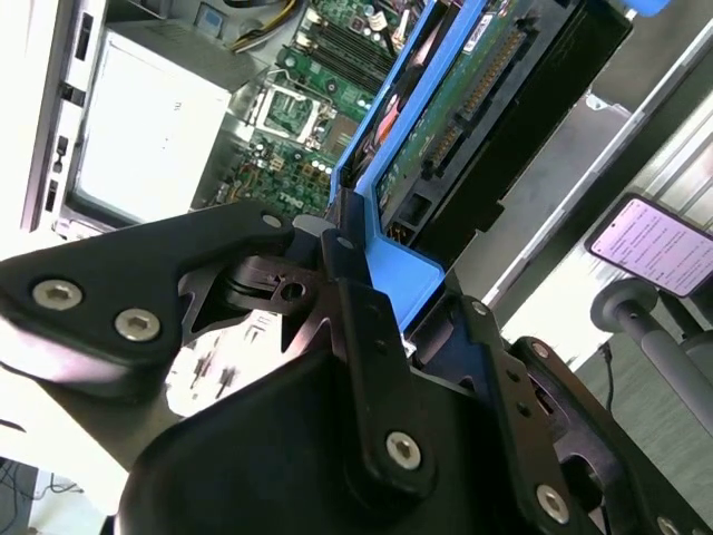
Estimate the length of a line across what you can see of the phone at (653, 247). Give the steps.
Physical size ≈ 7.9 cm
Edge pixels: (638, 276), (671, 214)
Apparent size = √((671 - 638)² + (276 - 214)²) = 70 px
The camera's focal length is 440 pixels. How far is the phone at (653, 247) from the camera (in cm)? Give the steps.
Depth = focal length × physical size / apparent size = 440 × 7.9 / 70 = 49.7 cm
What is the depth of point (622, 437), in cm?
9.5
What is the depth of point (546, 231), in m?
0.319
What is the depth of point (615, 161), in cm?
28.7
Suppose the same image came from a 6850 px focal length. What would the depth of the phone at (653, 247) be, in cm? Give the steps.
Depth = focal length × physical size / apparent size = 6850 × 7.9 / 70 = 773.1 cm
